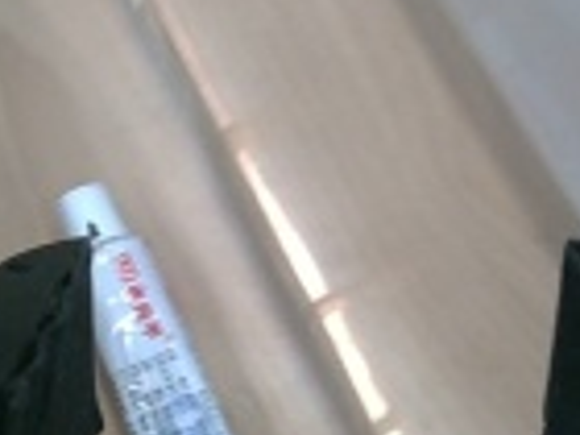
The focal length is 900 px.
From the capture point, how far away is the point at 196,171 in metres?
0.245

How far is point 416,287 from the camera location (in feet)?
0.775

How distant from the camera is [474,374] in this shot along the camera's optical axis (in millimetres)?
228

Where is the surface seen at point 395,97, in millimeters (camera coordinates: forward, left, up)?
(256, -29, 34)

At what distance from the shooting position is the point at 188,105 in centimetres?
25.2

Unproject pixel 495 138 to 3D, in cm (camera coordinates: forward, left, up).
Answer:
(25.3, -5.6, 2.2)

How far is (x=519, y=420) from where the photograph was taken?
22.5 centimetres

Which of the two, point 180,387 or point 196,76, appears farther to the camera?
point 196,76

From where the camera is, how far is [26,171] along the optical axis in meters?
0.243

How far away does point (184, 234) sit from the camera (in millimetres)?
239

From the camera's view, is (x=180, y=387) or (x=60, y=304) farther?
(x=180, y=387)

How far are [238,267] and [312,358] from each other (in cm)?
3.1

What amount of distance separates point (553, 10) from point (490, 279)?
0.087 metres

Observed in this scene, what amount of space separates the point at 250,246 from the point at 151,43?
68 mm

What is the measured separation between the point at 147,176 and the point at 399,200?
0.069 m

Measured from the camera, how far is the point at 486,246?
24.1 centimetres

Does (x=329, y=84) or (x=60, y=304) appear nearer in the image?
(x=60, y=304)

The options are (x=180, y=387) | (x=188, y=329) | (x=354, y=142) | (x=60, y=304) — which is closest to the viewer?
(x=60, y=304)

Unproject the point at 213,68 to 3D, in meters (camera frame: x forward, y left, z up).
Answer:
(0.257, 0.022, 0.042)

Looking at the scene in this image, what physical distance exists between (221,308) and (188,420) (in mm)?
36

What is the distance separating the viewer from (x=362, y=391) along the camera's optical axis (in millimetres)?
225

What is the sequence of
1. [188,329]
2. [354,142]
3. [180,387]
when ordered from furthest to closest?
1. [354,142]
2. [188,329]
3. [180,387]
